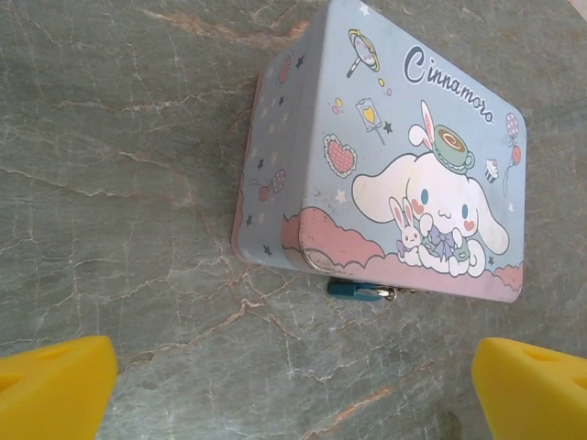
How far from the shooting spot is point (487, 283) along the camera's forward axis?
0.679 feet

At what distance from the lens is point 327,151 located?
0.151 m

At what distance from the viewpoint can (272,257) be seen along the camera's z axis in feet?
0.550

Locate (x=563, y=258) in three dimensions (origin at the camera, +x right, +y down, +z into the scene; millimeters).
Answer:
(329, 46, 427)

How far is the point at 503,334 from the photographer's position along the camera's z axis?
346mm

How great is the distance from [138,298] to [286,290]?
86mm

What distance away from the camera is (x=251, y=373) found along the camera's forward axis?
0.206 meters

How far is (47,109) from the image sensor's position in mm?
163

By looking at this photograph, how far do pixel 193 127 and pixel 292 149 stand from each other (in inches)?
2.76

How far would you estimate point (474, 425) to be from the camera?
0.310 m

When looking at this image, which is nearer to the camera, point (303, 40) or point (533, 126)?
point (303, 40)

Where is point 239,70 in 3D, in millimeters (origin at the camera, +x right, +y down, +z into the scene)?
(-30, -91, 217)

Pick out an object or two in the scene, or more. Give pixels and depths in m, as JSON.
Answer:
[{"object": "blue-and-pink cartoon tin", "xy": [394, 156], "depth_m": 0.173}, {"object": "tiny teal padlock", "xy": [352, 290], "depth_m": 0.220}]

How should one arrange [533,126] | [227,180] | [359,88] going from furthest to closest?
[533,126], [227,180], [359,88]

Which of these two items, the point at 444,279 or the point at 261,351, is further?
the point at 261,351

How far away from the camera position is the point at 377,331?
0.259m

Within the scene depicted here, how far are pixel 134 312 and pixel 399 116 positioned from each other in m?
0.161

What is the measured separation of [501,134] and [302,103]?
0.476ft
